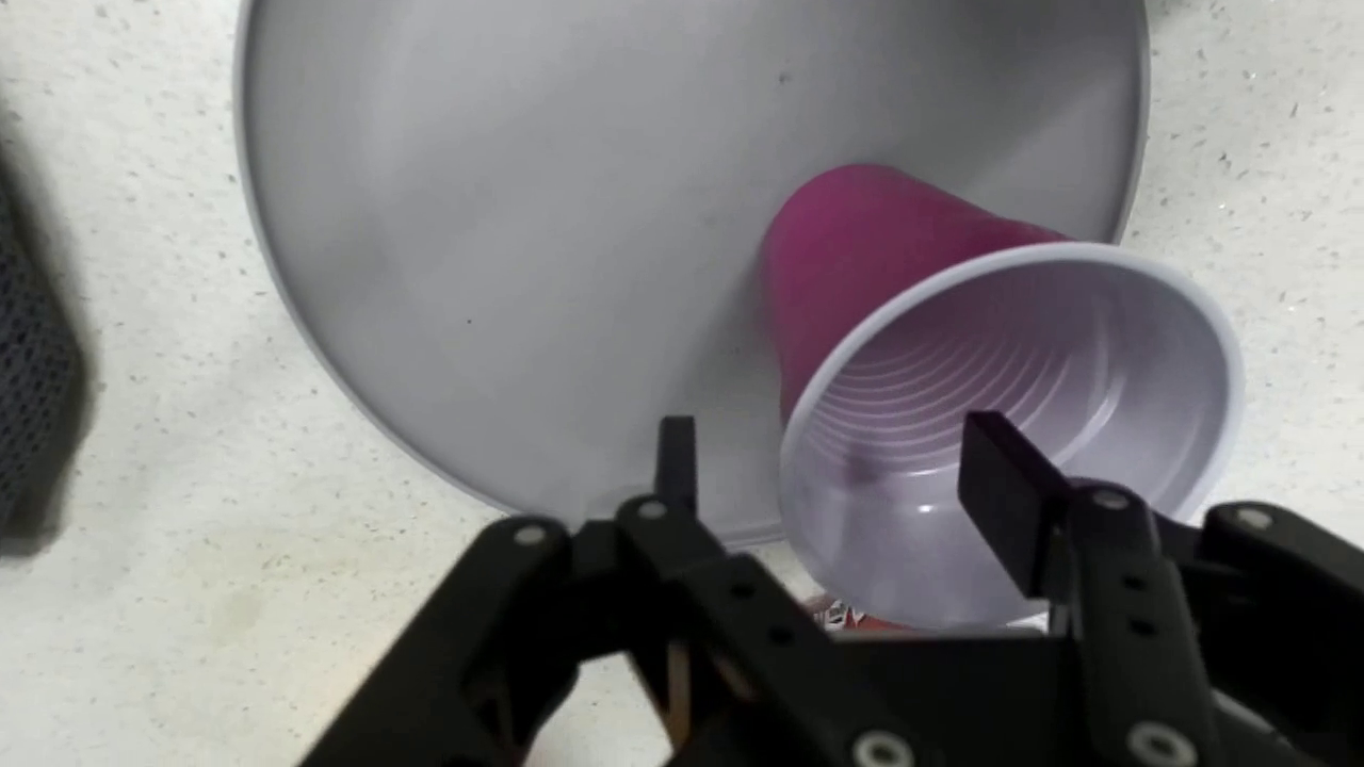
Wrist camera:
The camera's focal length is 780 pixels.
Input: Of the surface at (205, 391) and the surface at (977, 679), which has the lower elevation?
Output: The one that's lower is the surface at (205, 391).
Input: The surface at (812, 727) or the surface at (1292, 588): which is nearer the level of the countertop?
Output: Of the surface at (812, 727) and the surface at (1292, 588), the surface at (1292, 588) is lower.
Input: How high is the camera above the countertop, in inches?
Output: The camera is 9.7 inches above the countertop.
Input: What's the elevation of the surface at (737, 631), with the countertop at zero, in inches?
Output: Measured up from the countertop, the surface at (737, 631) is at 7.3 inches.
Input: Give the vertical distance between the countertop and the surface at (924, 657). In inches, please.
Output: The surface at (924, 657) is 7.2 inches above the countertop.
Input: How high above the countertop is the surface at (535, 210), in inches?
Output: The surface at (535, 210) is 0.0 inches above the countertop.
